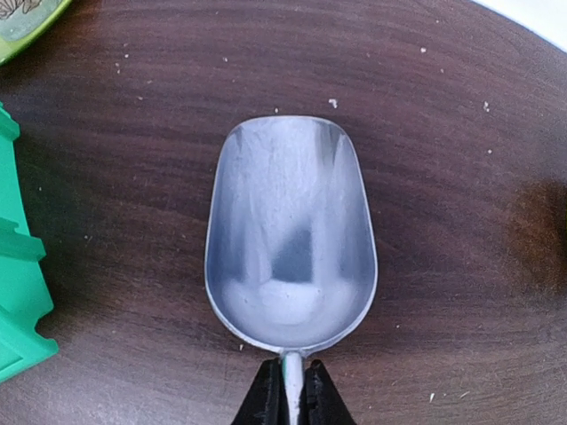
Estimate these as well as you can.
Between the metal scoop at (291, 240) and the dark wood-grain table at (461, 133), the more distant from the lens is the dark wood-grain table.
